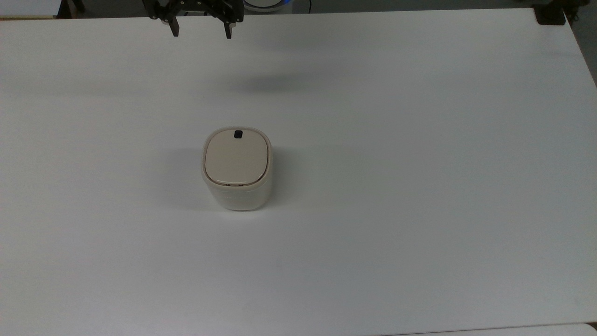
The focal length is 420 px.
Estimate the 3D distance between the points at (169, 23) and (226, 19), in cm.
9.7
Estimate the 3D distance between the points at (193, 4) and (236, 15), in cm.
6.6
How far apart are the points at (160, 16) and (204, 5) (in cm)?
9.1
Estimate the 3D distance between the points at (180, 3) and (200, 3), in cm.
2.9
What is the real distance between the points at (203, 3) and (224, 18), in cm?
4.7
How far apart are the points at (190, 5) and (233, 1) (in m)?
0.070
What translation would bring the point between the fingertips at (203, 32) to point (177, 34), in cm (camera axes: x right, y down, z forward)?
-4.2, 0.6, -0.8
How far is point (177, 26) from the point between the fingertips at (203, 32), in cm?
4.4
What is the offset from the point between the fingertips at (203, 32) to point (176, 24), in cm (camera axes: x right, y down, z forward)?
-4.1, -1.0, -1.4
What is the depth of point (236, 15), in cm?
65.2
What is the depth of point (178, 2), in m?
0.620
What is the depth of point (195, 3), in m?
0.633
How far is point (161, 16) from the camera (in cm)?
66.7
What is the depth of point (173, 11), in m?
0.643
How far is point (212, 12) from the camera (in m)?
0.642
